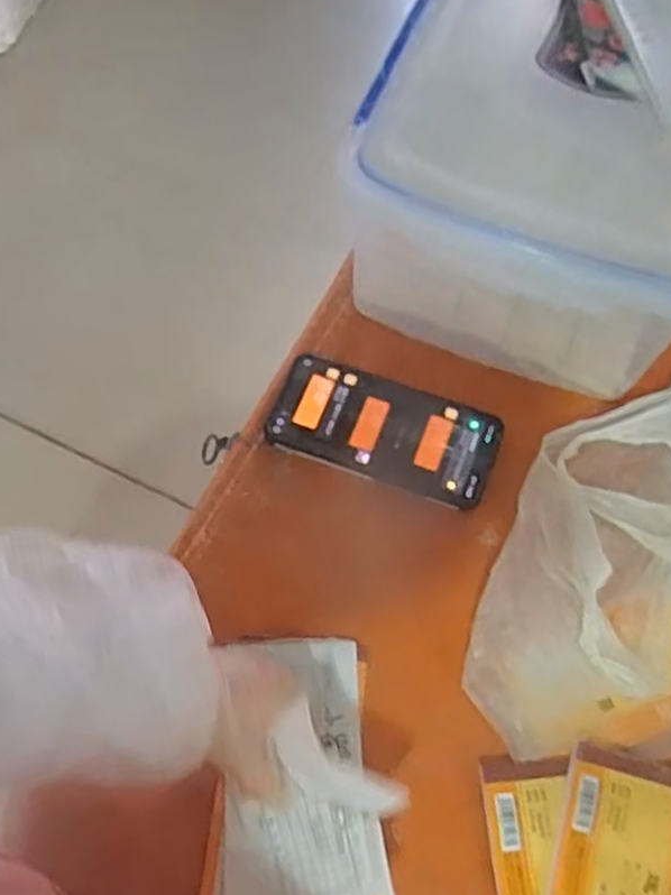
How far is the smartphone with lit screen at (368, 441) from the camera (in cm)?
56.3
